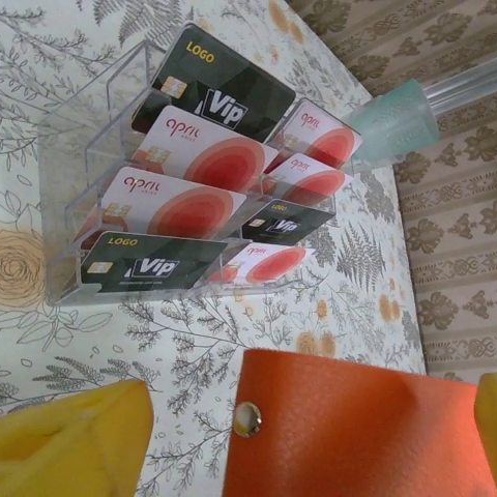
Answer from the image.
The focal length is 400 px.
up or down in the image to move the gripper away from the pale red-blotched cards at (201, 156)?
down
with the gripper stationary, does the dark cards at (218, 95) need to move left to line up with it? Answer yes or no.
no
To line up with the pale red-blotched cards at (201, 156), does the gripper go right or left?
left
